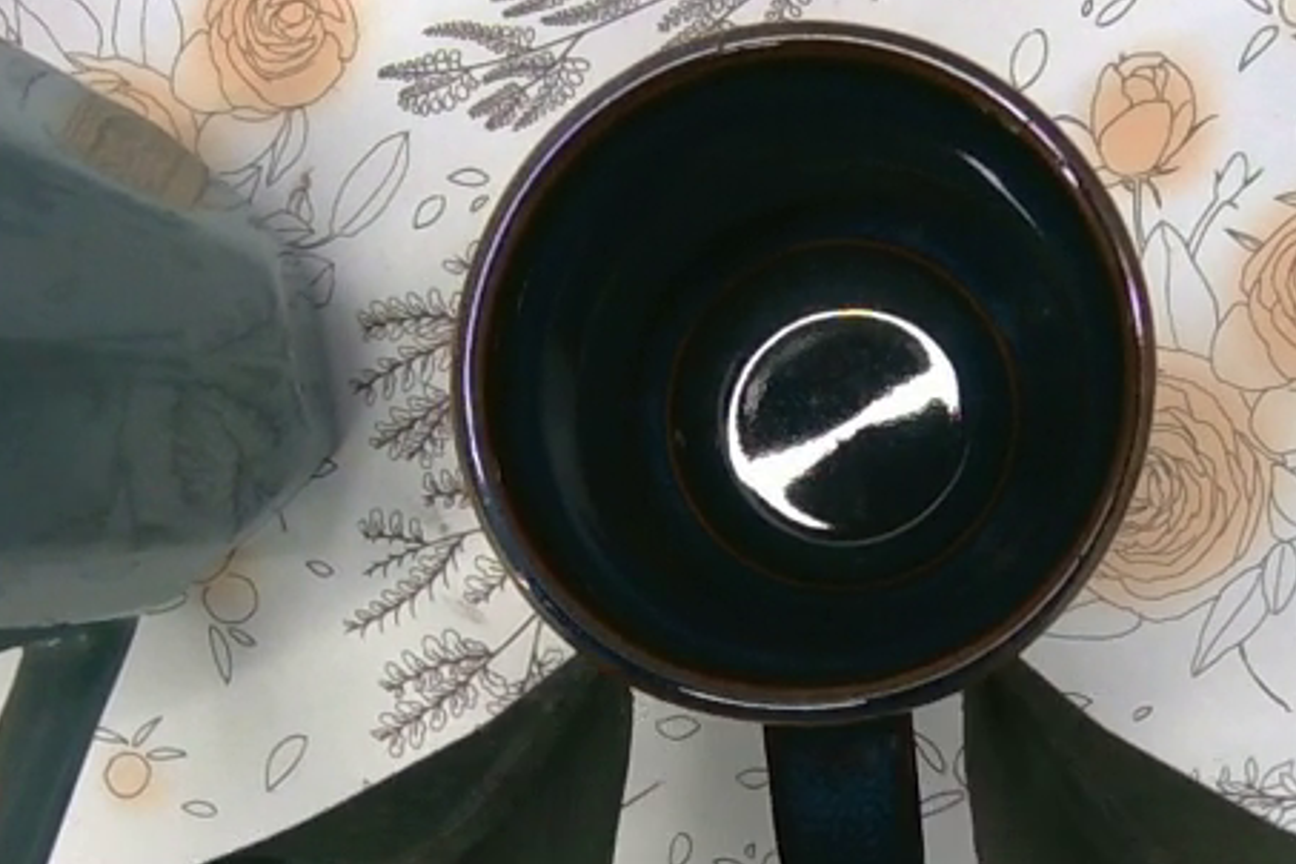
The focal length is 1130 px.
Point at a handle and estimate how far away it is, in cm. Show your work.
Location: (845, 779)
Opposite edges: (772, 820), (918, 806)
Apparent size = sqrt((918 - 772)^2 + (820 - 806)^2) = 147 px
Actual size: about 1.4 cm
Distance from the camera = focal length * actual size / apparent size = 1130 * 1.4 / 147 = 10.8 cm
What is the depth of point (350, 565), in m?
0.19
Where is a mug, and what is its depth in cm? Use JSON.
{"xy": [808, 339], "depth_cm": 15.6}
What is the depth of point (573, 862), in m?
0.12
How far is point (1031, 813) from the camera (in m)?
0.11
